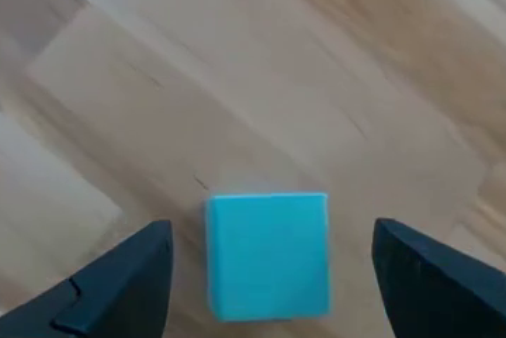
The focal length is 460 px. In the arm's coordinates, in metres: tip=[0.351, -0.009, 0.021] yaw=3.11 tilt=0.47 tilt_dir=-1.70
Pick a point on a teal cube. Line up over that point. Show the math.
Teal cube: at (266, 255)
Going straight down, the gripper lands at: (276, 237)
Offset right in the image ≈ -0.003 m
Offset up in the image ≈ -0.005 m
Image right, in the arm's axes = (cos(yaw), sin(yaw)) = (cos(3.11), sin(3.11)) = (-1.000, 0.032)
Image up, in the arm's axes = (-sin(yaw), cos(yaw)) = (-0.032, -1.000)
Move = offset right * image right + offset up * image up = -0.003 * (-1.000, 0.032) + (-0.005) * (-0.032, -1.000) = (0.003, 0.005) m
New position = tip + move = (0.351, -0.009) + (0.003, 0.005) = (0.354, -0.004) m
Distance to move = sqrt(0.003^2 + 0.005^2) = 0.006 m
Lined up before the move (within 0.02 m)? 0.006 < 0.02, so yes
